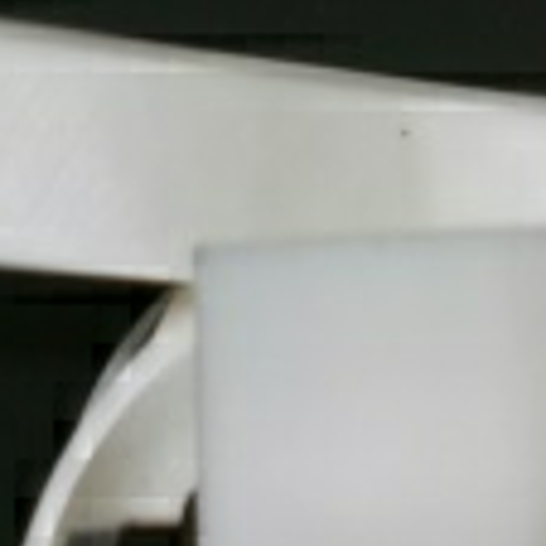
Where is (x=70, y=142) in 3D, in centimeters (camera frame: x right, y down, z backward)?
(-3.3, -1.2, -12.6)

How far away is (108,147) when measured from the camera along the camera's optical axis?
126 millimetres

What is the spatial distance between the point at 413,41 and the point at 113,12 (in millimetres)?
60

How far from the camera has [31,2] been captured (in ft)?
0.499

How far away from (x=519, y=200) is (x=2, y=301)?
0.333ft

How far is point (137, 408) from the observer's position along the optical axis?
0.409 ft

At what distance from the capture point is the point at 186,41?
15.3cm

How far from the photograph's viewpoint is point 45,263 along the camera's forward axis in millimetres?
129

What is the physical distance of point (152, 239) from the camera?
128mm

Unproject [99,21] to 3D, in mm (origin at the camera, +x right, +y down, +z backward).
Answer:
(-34, -28, -153)

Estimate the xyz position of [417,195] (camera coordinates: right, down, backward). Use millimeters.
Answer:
(25, -7, -128)

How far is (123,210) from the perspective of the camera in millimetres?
128

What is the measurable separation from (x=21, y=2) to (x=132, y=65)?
0.040m

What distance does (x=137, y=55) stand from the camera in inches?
4.91

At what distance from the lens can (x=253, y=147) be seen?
12.7cm

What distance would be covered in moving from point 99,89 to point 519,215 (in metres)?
0.072

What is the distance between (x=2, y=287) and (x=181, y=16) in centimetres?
4.7
